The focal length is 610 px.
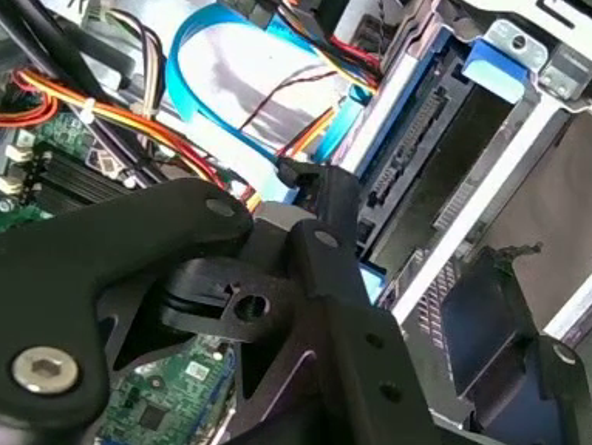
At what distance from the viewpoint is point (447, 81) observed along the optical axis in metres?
0.169

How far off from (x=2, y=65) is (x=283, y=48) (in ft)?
0.422

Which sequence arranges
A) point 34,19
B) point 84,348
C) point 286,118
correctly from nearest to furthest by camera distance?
point 84,348 → point 34,19 → point 286,118

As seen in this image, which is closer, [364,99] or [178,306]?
[178,306]

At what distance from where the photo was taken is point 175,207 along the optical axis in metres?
0.104

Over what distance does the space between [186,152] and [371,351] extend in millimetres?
189

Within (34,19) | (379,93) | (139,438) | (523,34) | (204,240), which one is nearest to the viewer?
(204,240)

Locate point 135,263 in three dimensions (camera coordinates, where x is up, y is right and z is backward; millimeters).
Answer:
(-6, -22, -88)

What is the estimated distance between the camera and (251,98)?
33.7 cm

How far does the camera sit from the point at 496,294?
0.133 m

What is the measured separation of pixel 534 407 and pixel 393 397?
3.7cm

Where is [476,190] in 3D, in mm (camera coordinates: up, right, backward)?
(9, 54, -179)

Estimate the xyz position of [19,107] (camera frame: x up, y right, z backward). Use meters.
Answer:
(0.055, -0.133, -0.317)

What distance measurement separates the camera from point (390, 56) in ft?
0.781

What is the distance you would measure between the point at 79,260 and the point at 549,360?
3.25 inches

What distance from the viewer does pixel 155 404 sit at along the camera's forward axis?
0.415m

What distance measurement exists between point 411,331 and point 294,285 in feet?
0.514

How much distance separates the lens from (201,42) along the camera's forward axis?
32.9 cm

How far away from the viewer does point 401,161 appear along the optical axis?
0.591ft

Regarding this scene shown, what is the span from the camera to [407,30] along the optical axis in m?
0.232

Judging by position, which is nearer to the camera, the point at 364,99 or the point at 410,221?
the point at 410,221

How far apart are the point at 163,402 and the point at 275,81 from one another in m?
0.226

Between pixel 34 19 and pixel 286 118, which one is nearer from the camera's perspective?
pixel 34 19
